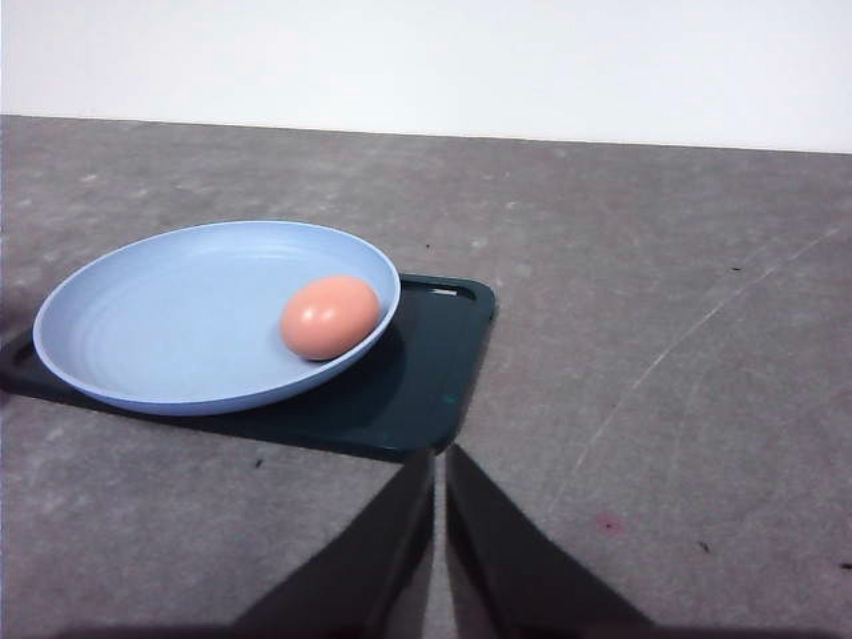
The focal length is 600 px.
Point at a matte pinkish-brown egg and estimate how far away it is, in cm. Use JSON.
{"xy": [330, 318], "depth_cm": 31.2}
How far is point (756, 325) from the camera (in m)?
0.373
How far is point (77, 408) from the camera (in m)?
0.315
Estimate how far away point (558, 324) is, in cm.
37.7
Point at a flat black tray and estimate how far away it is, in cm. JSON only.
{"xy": [414, 386], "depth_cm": 32.0}
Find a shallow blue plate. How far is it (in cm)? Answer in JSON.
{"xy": [160, 326], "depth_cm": 36.0}
